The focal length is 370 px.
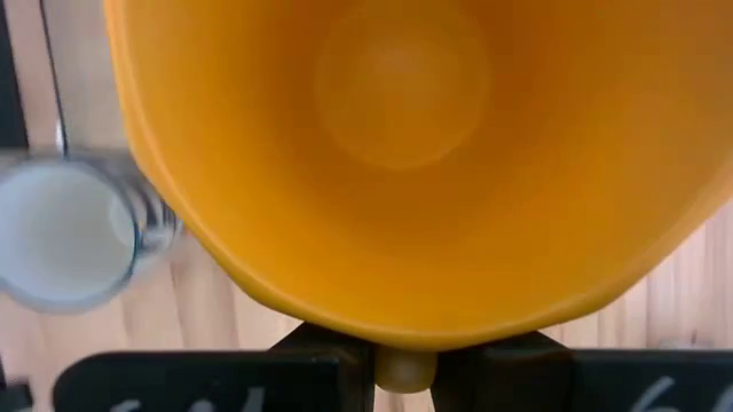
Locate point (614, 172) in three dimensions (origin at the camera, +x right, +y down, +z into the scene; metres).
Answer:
(0.056, -0.008, 0.081)

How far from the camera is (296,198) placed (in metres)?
0.093

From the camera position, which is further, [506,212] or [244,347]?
[244,347]

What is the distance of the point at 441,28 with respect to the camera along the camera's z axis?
0.128 m

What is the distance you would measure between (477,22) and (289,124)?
0.240 ft

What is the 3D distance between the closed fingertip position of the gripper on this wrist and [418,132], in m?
0.055

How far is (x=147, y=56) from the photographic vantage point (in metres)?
0.069

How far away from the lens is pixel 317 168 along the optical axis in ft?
0.369

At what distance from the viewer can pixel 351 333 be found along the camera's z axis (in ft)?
0.208

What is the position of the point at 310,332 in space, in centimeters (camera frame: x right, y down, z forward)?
(-0.9, 2.2, 6.4)

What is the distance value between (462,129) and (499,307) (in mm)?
84

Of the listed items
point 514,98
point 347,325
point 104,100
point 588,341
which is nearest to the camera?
point 347,325

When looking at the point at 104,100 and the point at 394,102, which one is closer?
the point at 394,102

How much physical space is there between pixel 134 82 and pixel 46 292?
206 mm

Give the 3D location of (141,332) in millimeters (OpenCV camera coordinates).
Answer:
(-190, 107, 315)

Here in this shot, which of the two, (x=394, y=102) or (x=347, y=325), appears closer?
(x=347, y=325)

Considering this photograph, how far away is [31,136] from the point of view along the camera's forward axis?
0.293 meters

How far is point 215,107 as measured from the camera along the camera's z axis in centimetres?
8.5

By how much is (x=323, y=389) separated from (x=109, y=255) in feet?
0.716

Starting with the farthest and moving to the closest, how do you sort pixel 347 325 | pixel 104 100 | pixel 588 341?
pixel 588 341
pixel 104 100
pixel 347 325

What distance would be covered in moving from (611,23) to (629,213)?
0.171 feet

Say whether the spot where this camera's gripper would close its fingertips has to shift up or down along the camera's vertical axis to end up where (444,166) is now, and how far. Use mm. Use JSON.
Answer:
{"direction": "up", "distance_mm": 33}

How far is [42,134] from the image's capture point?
0.964 feet

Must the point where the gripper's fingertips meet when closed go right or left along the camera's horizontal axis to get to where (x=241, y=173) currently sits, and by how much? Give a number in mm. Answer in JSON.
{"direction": "left", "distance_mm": 38}

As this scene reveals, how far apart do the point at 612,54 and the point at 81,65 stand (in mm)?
357

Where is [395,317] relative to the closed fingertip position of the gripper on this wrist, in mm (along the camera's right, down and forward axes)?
(-5, 2, -41)

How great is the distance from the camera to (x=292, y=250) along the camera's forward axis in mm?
76
